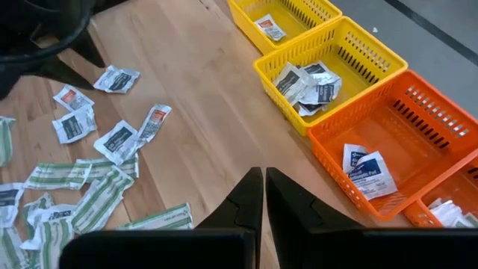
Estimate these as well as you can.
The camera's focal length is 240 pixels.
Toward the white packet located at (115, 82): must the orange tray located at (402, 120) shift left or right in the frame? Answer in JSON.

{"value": "left"}

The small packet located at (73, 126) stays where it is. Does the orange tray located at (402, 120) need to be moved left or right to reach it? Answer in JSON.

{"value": "left"}

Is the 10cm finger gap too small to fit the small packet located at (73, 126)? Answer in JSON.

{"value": false}

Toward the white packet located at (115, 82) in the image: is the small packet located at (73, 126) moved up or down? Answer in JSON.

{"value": "up"}

